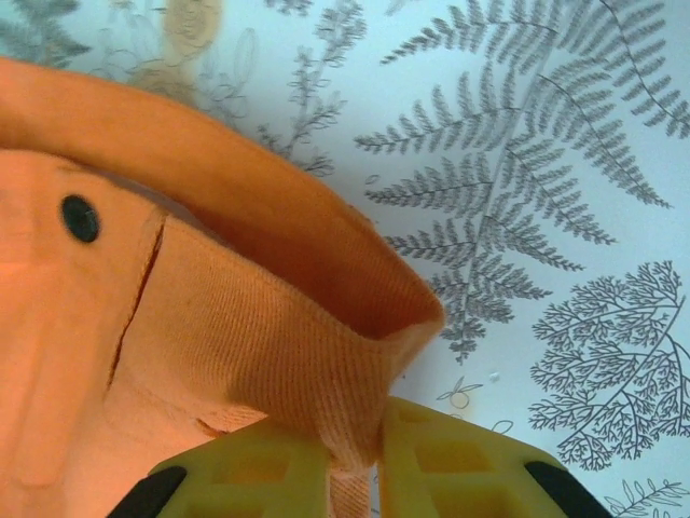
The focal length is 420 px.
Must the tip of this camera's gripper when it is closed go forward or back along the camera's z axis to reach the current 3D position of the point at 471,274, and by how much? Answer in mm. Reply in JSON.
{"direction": "forward", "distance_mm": 56}

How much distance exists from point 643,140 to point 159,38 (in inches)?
7.28

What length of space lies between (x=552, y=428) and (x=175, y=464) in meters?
0.133

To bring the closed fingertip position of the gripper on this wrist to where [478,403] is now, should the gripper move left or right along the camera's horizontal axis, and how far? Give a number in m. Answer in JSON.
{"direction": "right", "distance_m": 0.047}

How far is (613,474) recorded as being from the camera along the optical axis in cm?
14.4

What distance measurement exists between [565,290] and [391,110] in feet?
0.282

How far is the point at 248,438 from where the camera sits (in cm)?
7.3

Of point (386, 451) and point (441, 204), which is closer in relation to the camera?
point (386, 451)

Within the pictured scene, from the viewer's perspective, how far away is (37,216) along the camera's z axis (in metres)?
0.179

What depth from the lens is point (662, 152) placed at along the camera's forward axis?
4.98 inches

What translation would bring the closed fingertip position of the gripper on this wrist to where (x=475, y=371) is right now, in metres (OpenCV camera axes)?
(0.046, 0.006, 0.061)

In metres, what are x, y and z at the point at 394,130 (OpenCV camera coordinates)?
(0.016, -0.046, 0.150)

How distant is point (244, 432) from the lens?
0.246ft

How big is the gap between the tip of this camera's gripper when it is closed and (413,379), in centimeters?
7.3

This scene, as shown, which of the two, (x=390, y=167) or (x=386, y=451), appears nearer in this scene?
(x=386, y=451)

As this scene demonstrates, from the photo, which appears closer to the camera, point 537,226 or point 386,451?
point 386,451

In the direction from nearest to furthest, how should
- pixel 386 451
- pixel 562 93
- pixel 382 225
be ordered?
pixel 386 451
pixel 562 93
pixel 382 225

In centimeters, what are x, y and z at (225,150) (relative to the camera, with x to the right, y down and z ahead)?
(-4.2, -3.7, 14.5)

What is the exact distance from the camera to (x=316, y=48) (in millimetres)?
154

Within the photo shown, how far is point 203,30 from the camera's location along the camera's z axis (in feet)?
0.550

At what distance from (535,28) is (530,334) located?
10.0 cm

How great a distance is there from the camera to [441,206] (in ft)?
0.488

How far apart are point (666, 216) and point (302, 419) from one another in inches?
4.95

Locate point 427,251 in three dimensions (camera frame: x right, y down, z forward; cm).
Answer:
(2.9, -0.2, 15.3)

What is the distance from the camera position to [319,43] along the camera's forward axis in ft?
0.504

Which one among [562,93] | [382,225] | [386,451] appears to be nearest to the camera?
[386,451]
